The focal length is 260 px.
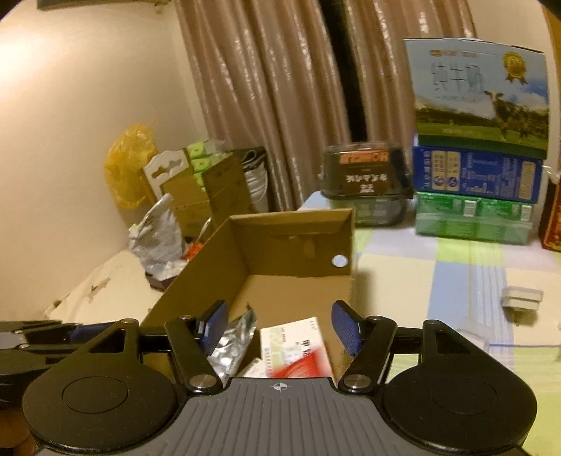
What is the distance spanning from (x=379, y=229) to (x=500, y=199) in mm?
273

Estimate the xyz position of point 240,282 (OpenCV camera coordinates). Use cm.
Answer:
(-6.9, 7.0, 46.6)

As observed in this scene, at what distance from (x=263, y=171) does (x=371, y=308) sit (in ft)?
4.24

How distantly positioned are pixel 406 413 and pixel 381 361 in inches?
0.88

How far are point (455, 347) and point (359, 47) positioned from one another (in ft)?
4.86

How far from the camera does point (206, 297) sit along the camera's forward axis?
1.198 ft

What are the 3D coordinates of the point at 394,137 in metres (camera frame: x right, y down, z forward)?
(0.646, -0.590, 1.274)

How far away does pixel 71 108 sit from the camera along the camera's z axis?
0.98 m

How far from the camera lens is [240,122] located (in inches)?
65.47

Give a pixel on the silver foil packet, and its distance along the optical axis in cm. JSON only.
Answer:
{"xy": [233, 338], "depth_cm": 30.1}

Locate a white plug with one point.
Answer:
(522, 298)

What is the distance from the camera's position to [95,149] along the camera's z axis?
3.887 feet

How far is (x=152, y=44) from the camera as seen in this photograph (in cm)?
131.0

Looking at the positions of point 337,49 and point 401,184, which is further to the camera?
point 337,49

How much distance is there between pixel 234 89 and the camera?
1526mm

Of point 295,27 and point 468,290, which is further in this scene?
point 295,27

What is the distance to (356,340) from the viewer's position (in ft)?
0.31

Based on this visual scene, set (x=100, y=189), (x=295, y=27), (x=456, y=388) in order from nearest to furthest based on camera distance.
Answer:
(x=456, y=388), (x=295, y=27), (x=100, y=189)

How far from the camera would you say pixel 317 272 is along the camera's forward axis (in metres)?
0.45
